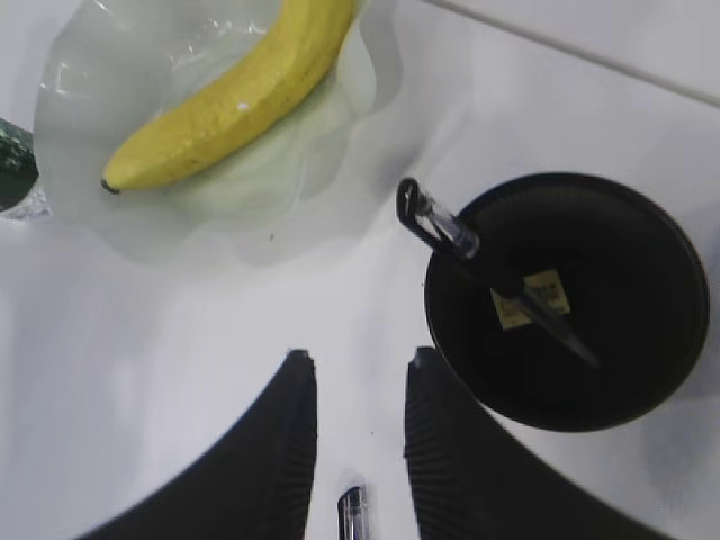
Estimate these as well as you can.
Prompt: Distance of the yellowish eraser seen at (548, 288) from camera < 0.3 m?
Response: Yes

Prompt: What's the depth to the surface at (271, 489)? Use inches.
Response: Roughly 2.7 in.

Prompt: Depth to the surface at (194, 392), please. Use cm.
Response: The camera is 32.2 cm from the surface at (194, 392).

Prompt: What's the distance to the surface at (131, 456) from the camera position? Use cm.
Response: 32.4 cm, roughly.

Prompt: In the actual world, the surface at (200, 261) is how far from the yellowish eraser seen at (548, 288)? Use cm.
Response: ~20.8 cm

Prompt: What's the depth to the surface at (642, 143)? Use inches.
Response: Close to 11.0 in.

